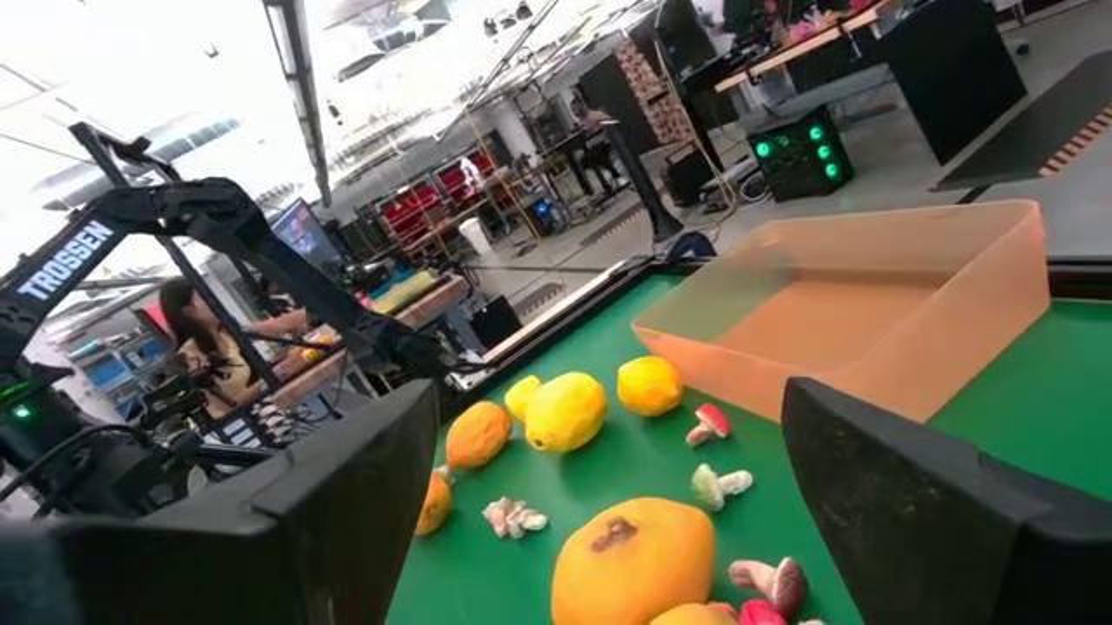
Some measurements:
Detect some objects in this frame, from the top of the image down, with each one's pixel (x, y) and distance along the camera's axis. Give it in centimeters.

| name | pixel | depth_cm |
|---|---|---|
| computer monitor | [692, 46] | 393.5 |
| black computer tower | [801, 155] | 326.2 |
| black computer tower | [685, 171] | 438.8 |
| black computer tower | [541, 214] | 522.9 |
| translucent orange bin | [899, 311] | 43.5 |
| black computer tower | [496, 322] | 289.9 |
| yellow lemon | [647, 386] | 47.6 |
| yellow lemon | [520, 394] | 59.1 |
| yellow lemon | [569, 410] | 49.5 |
| brown toy mushroom | [713, 422] | 41.1 |
| brown toy mushroom | [786, 587] | 26.1 |

